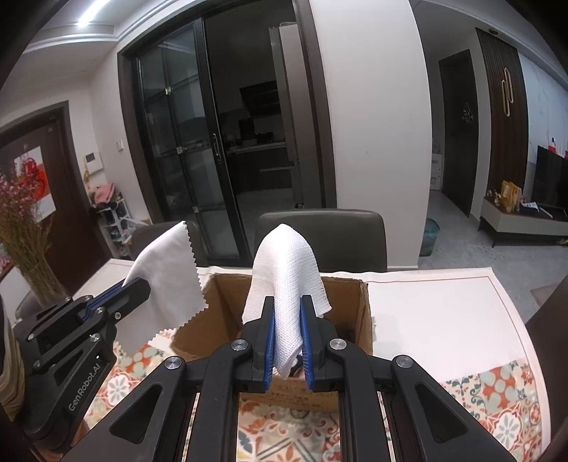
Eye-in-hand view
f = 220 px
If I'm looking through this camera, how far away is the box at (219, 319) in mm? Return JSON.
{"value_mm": 338}
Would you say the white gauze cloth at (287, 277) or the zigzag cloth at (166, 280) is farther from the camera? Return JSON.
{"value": "zigzag cloth"}
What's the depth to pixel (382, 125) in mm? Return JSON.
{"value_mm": 977}
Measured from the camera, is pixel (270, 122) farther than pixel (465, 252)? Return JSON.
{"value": true}
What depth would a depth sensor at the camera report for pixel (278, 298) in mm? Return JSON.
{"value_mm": 116}
